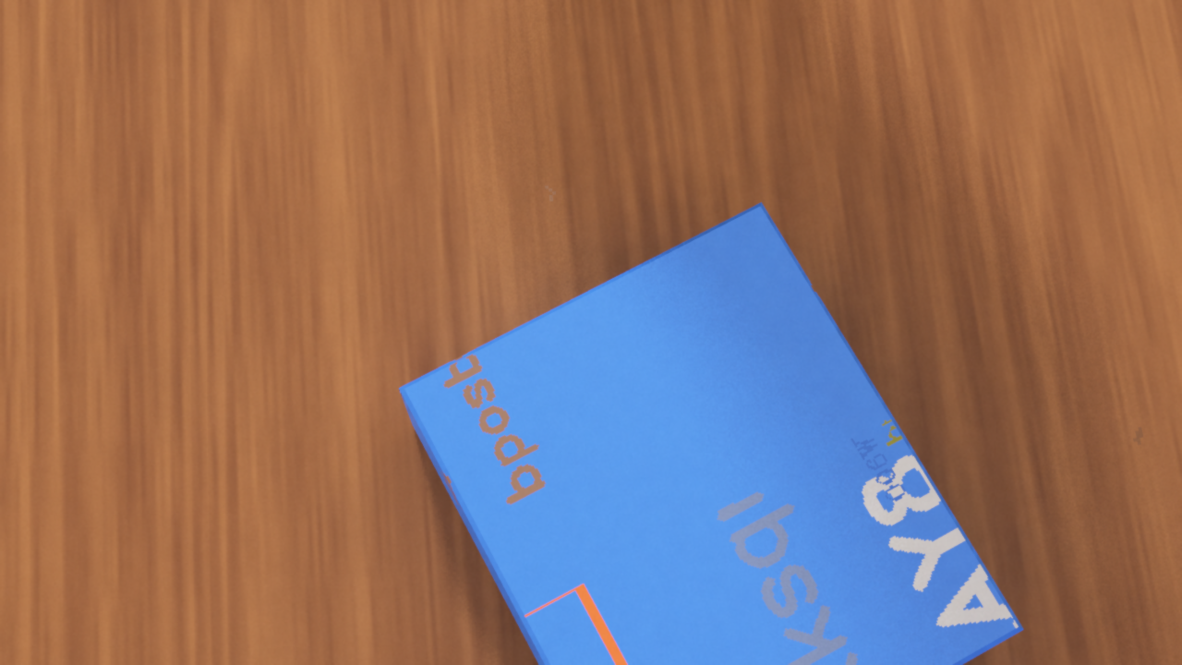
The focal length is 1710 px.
Seen from the camera, the box at (703, 477) lies at a depth of 11.6 in.
The point at (577, 126) is at a depth of 13.6 in.
In this image, the depth of the point at (750, 357) is roughly 11.9 in.
The z-distance from the camera to the point at (143, 546) is 12.6 in.
The point at (682, 658) has a depth from the camera of 11.3 in.
